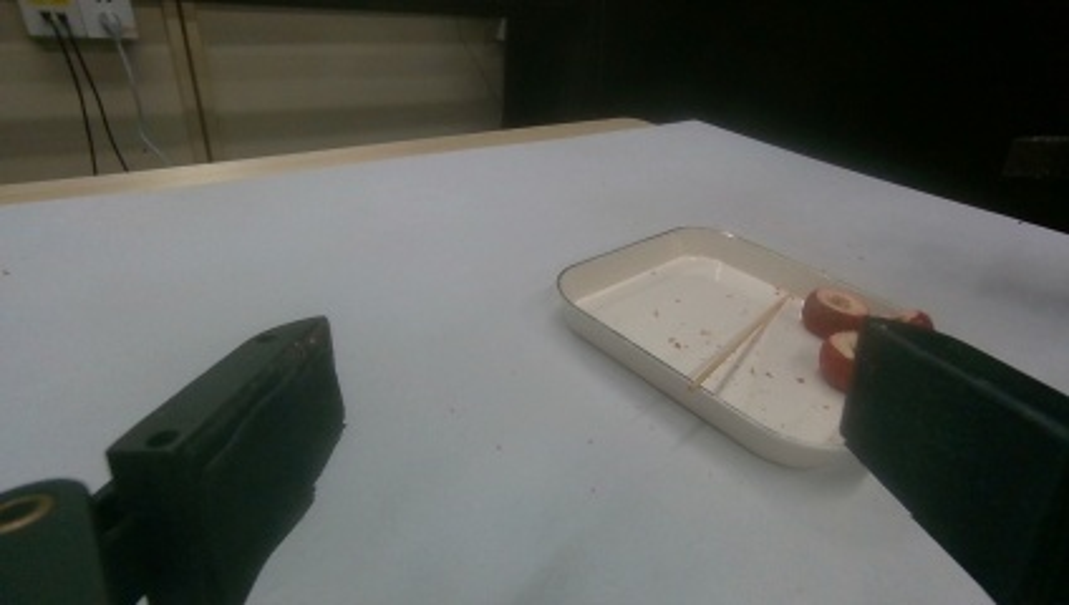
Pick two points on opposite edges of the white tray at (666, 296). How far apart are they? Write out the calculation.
Actual size ≈ 12.6 cm
Opposite edges: (581, 265), (820, 378)
Size in pixels = √((820 - 581)² + (378 - 265)²) = 264 px
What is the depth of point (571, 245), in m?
0.345
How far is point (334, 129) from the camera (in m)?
1.507
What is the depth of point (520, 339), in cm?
25.5
